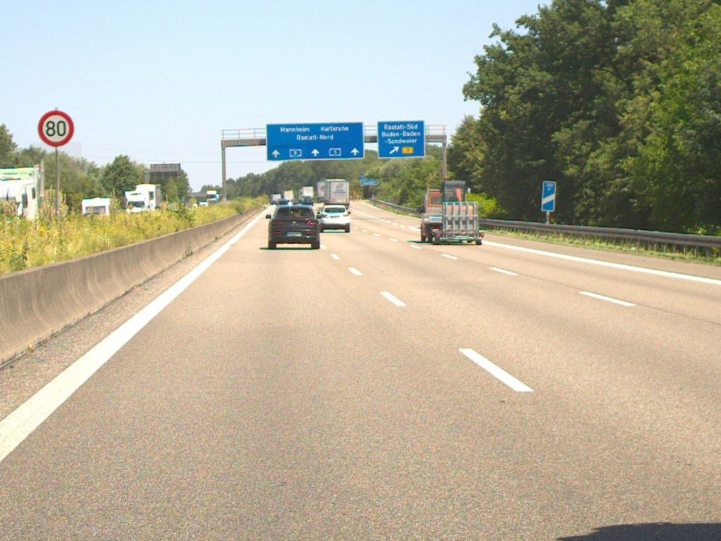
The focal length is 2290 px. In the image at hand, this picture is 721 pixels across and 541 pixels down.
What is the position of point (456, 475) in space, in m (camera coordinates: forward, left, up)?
(13.74, -0.57, -1.22)

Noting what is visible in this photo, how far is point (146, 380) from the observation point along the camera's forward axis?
2124 centimetres

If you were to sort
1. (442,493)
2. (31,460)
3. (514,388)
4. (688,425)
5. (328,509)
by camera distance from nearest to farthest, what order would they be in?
(328,509)
(442,493)
(31,460)
(688,425)
(514,388)

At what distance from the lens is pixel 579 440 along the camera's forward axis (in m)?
15.9

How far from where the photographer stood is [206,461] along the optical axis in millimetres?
14487

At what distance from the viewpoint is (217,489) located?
1308cm

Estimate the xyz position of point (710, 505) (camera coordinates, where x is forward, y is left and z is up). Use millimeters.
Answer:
(12340, -1875, -1251)

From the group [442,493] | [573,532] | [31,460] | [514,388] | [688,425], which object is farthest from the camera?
[514,388]

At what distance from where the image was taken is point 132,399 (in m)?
19.4

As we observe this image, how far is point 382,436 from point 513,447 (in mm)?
1242

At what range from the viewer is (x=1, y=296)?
74.2 ft

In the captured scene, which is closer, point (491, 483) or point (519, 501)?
point (519, 501)

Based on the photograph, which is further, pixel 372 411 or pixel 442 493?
pixel 372 411

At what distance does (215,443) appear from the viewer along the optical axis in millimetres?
15541

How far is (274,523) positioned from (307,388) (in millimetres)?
8953

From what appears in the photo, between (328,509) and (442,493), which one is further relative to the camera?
(442,493)

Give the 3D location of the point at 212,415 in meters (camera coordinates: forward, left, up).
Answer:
(17.87, 1.15, -1.12)

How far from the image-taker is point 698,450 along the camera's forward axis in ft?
50.1

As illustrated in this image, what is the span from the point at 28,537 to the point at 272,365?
12.8 meters

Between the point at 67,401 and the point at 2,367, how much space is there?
6.64 feet

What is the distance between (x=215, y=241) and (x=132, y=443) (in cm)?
5830

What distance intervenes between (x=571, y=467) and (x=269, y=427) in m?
3.37

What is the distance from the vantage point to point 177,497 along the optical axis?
1274cm
